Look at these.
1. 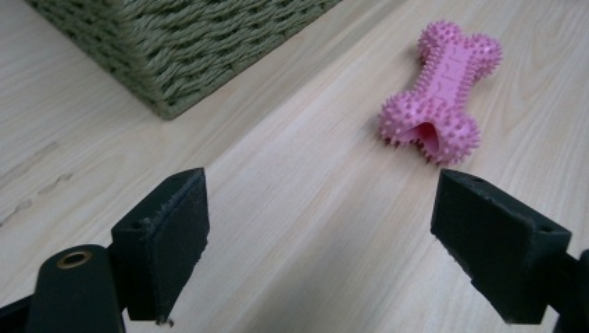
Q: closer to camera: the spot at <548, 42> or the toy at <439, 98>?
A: The toy at <439, 98>
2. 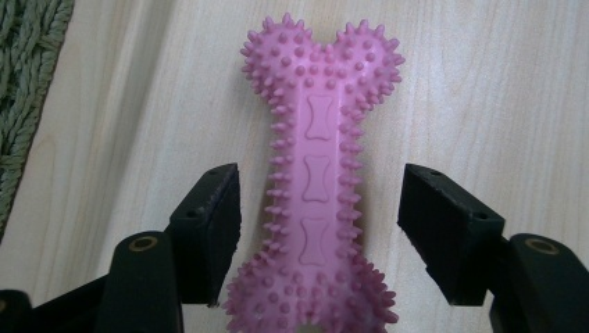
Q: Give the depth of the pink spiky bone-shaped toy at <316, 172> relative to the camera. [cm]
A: 9.9cm
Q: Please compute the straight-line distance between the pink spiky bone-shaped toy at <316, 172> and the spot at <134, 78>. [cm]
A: 9.4cm
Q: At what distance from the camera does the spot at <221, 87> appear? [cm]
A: 13.2cm
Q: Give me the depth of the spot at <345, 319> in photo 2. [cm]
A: 9.4cm
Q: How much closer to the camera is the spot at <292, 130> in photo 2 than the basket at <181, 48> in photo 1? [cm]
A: 6.9cm
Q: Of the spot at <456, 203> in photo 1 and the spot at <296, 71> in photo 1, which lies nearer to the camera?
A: The spot at <456, 203> in photo 1
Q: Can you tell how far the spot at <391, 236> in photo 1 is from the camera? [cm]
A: 16.4cm
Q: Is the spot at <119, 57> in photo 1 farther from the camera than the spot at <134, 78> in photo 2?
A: Yes
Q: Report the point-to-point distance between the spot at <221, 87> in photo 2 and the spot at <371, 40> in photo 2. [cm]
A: 6.6cm
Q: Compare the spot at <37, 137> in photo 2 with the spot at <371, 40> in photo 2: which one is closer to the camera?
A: The spot at <371, 40> in photo 2
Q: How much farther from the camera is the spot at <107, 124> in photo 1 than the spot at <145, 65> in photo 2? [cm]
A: 6.0cm
